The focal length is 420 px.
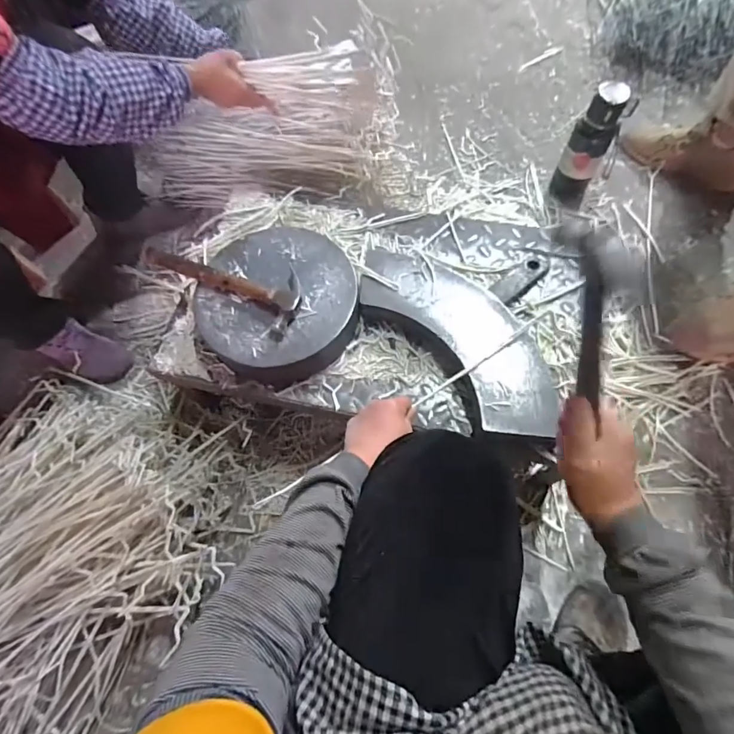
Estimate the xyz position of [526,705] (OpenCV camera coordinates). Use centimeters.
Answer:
(12.3, 26.0, 32.3)

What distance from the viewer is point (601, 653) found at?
597mm

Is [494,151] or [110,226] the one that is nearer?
[110,226]

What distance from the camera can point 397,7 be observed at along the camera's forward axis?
4.631 ft

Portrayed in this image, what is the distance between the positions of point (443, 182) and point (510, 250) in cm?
43.0

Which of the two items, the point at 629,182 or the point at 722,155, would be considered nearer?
the point at 722,155

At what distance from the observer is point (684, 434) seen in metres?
0.784

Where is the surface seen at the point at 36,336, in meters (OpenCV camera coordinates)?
(-0.810, -0.074, 1.031)

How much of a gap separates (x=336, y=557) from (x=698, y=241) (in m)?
1.075

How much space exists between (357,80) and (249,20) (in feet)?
2.595

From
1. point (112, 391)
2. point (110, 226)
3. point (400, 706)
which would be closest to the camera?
point (400, 706)

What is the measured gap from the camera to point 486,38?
1322mm

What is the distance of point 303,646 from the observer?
35.8cm

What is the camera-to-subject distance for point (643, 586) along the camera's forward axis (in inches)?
13.31

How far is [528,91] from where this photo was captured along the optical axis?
47.65 inches

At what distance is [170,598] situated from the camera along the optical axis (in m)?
0.705

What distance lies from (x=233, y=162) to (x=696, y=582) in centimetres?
106.3

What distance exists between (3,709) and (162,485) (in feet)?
1.241

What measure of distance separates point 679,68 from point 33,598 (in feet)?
6.303

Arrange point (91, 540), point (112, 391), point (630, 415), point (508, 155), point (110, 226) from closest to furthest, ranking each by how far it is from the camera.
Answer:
point (91, 540), point (630, 415), point (112, 391), point (110, 226), point (508, 155)

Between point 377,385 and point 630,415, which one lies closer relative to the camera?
point 377,385

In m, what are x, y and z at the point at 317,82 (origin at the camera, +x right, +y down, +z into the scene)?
(-0.094, -0.537, 0.794)

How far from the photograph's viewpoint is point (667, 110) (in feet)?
3.782
